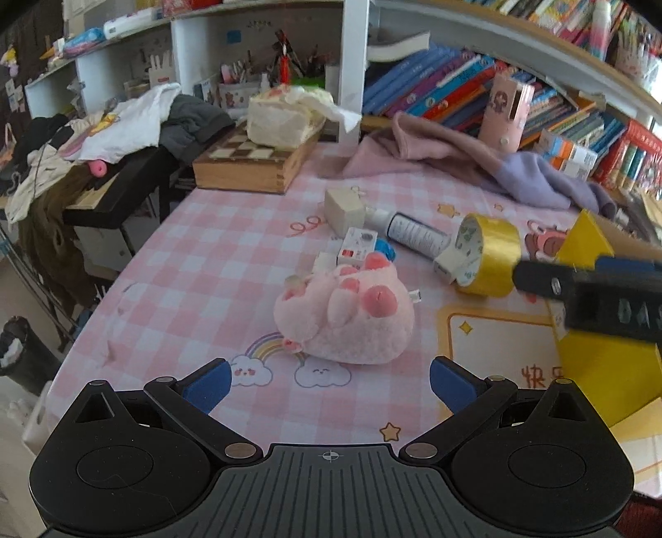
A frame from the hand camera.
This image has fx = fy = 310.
Query: I'd like the distance from the camera to the cream block at [344, 209]. (Unit: m) Answer in a sentence.
Result: It's roughly 0.340 m from the lens.
Query: Tell me whether the yellow tape roll at [488, 259] is closer to the camera than the surface at [276, 89]. Yes or no?
Result: Yes
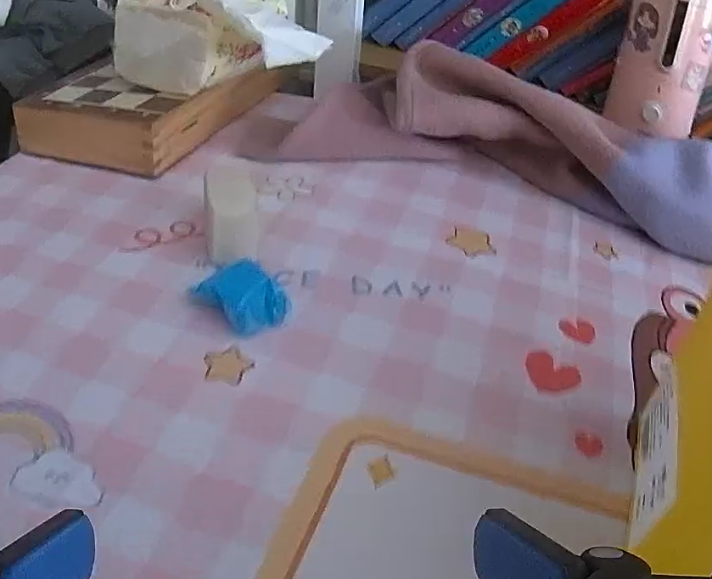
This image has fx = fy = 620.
Query: I'd like the distance from the camera to the cream block at [231, 215]. (Unit: m) Answer in a sentence.
Result: It's roughly 0.369 m from the lens.
Query: Tell me whether the surface at [23, 506] is closer to the camera than the surface at [111, 243]. Yes or no?
Result: Yes
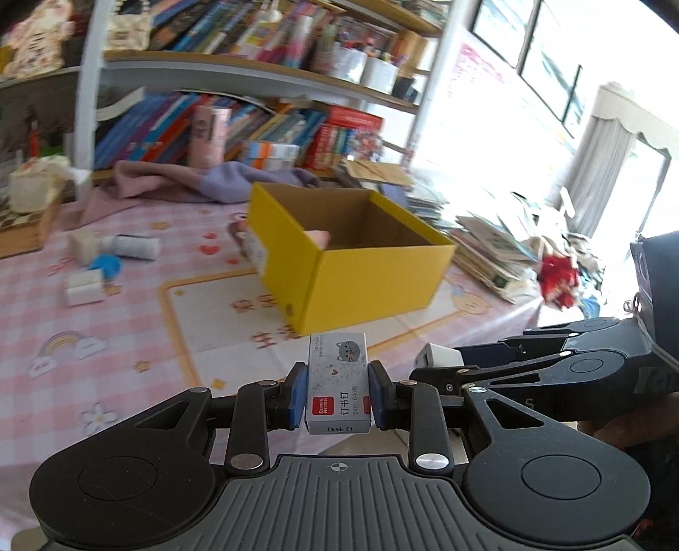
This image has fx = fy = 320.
Query: I'd like the distance from the camera to the small grey staple box at [338, 373]. (Unit: m) Answer in a sentence.
Result: It's roughly 0.132 m from the lens.
Query: Tell me whether the open yellow cardboard box at [369, 288] is closer to the camera than the surface at [279, 365]. Yes or no?
Result: No
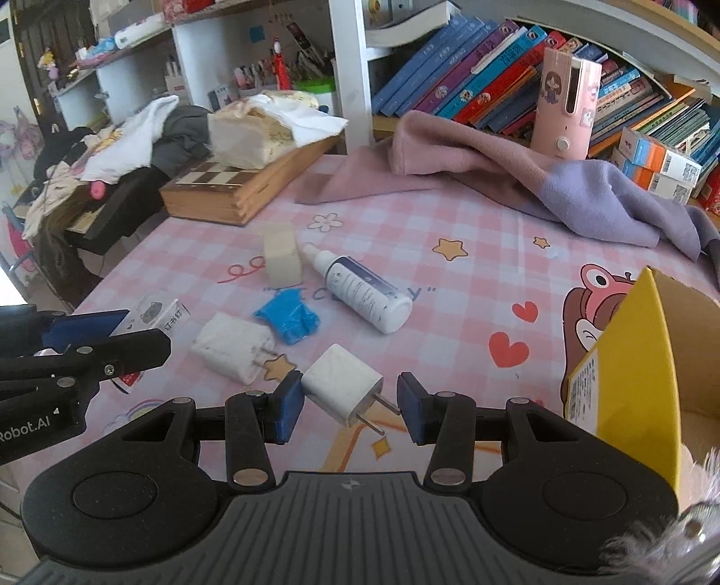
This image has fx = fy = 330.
Query: I'd like the distance from the camera to the white spray bottle at [365, 293]. (Unit: m) Answer in a sentence.
Result: It's roughly 0.258 m from the lens.
Query: Tell me whether the surface at [605, 413] is closer to the camera than the beige block at [281, 261]. Yes or no?
Result: Yes
